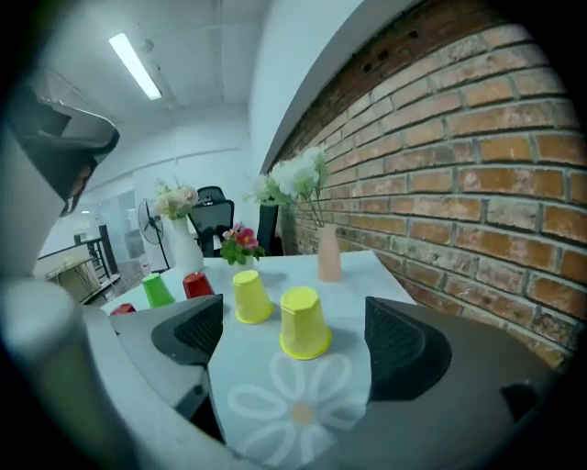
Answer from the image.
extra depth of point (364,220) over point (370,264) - 11.7 cm
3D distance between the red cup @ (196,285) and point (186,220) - 31.5 cm
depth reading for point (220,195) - 143.9 cm
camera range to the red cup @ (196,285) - 22.4 cm
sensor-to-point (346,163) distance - 49.6 cm
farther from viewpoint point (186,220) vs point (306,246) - point (306,246)
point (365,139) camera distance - 38.0 cm
